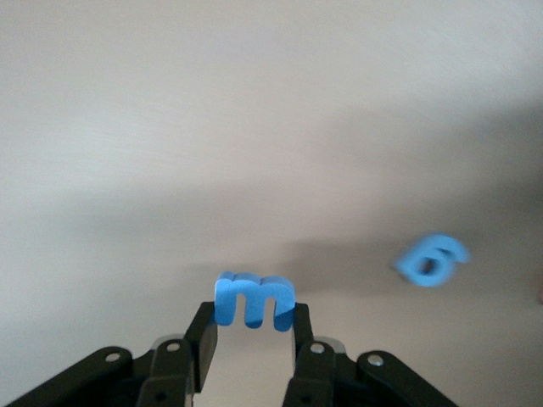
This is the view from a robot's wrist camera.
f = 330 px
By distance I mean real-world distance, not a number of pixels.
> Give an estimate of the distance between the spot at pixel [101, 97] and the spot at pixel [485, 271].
9.5 in
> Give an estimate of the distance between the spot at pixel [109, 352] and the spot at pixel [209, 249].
3.6 in
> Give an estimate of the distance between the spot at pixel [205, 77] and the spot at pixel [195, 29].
1.0 in
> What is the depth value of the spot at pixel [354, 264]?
7.6 in
